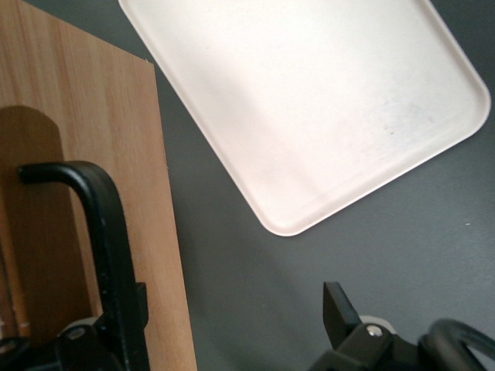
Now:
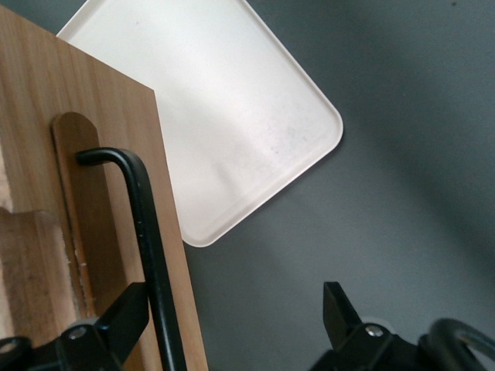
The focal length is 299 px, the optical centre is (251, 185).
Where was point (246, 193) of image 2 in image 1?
[346, 179]
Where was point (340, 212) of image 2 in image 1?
[462, 212]
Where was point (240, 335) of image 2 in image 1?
[318, 335]
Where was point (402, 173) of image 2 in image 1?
out of view
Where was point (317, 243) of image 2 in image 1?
[426, 244]
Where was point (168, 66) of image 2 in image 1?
[264, 16]
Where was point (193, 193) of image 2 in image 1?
[280, 173]
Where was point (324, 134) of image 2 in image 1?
[458, 115]
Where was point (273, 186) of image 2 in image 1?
[381, 173]
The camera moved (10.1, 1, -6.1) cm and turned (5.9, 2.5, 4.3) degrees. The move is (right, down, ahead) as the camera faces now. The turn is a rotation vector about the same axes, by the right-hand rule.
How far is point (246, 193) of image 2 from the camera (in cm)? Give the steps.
Same point in image 1: (346, 179)
Lens distortion: small
Without the rotation = (346, 179) rotated by (-5.9, -2.5, -4.3) degrees = (332, 203)
Parallax in x = 332 − 246 = 86 px
Pixels from centre = 332 − 251 = 81 px
Depth = (focal length × move right − pixels from centre × move ahead) / parallax = (299 × 10.1 − 81 × (-6.1)) / 86 = (3019.9 − (-494.1)) / 86 = 3514 / 86 = 40.9 cm
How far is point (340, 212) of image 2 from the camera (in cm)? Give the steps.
Same point in image 1: (462, 212)
Lens distortion: small
Without the rotation = (462, 212) rotated by (-5.9, -2.5, -4.3) degrees = (448, 227)
Parallax in x = 448 − 340 = 108 px
Pixels from centre = 448 − 251 = 197 px
Depth = (focal length × move right − pixels from centre × move ahead) / parallax = (299 × 10.1 − 197 × (-6.1)) / 108 = (3019.9 − (-1201.7)) / 108 = 4221.6 / 108 = 39.1 cm
